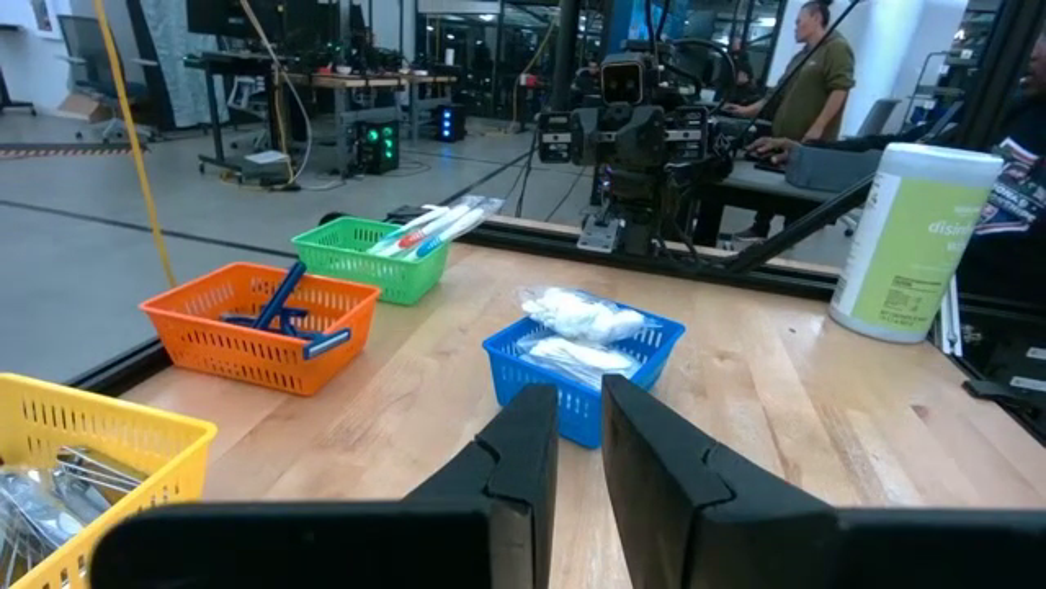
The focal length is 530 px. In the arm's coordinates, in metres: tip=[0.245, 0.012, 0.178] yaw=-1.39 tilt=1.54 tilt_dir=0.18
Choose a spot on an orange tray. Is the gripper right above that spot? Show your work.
Orange tray: pixel (213, 346)
Where the gripper would land: below the image
Gap right in the image: about -0.234 m
Gap up in the image: about 0.260 m
Image right, in the arm's axes = (cos(yaw), sin(yaw)) = (cos(-1.39), sin(-1.39)) = (0.180, -0.984)
Image up, in the arm's axes = (-sin(yaw), cos(yaw)) = (0.984, 0.180)
Move = gap right * image right + gap up * image up = -0.234 * (0.180, -0.984) + 0.260 * (0.984, 0.180) = (0.214, 0.277) m
New position = tip + move = (0.245, 0.012) + (0.214, 0.277) = (0.459, 0.289) m
Distance to move = sqrt(0.214^2 + 0.277^2) = 0.350 m
Lined up (within 0.02 m)? 0.350 >= 0.02, so no
